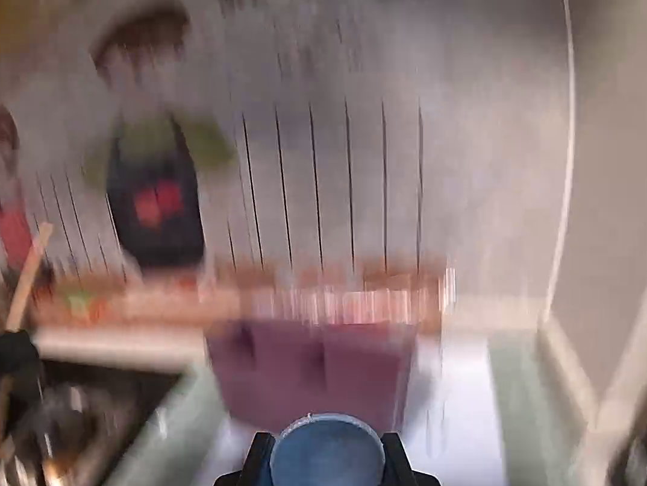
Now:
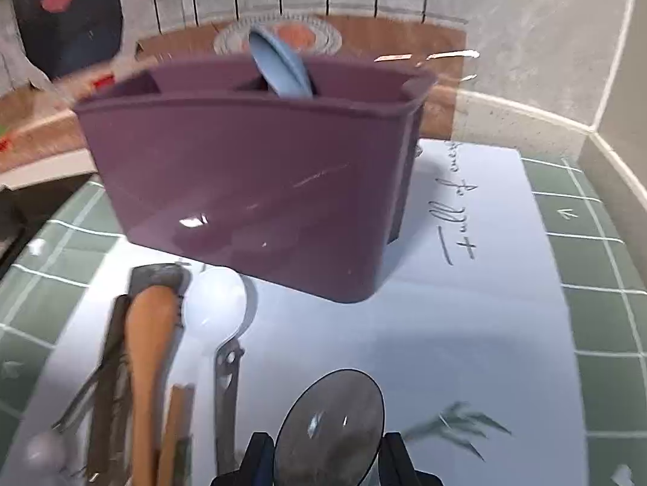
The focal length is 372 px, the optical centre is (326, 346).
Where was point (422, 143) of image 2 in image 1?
[419, 344]
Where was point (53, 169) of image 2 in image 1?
[148, 348]
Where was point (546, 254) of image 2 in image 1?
[496, 423]
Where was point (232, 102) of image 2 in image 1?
[314, 378]
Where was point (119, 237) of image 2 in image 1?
[226, 422]
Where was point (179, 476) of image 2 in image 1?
out of view
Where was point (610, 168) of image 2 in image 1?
[552, 343]
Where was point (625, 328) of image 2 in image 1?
[546, 462]
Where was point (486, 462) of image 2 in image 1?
out of view
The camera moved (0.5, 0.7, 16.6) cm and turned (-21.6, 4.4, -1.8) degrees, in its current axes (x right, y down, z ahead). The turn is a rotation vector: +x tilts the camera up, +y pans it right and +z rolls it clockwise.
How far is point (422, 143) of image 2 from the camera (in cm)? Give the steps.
Match in image 1: (419, 344)
Lens distortion: too large to triangulate
Depth by eye ~ 29.1 cm
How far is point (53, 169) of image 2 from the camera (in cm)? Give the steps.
Match in image 1: (148, 348)
Lens distortion: too large to triangulate
Depth by eye ~ 31.1 cm
